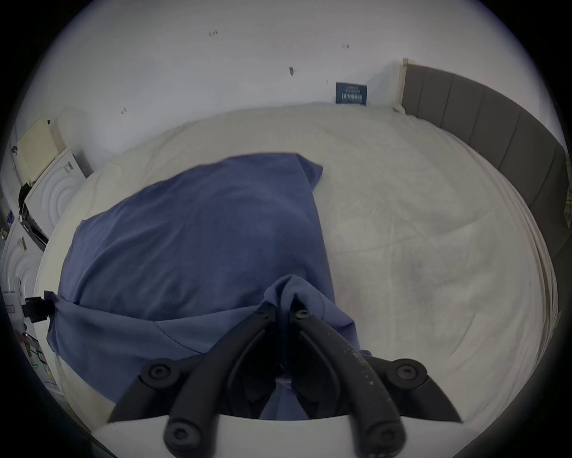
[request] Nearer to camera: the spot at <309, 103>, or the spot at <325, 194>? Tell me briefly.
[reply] the spot at <325, 194>
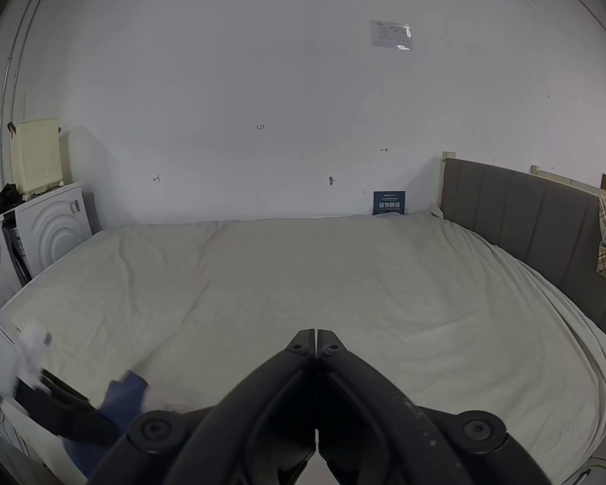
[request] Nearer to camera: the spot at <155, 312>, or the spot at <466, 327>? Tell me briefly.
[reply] the spot at <466, 327>
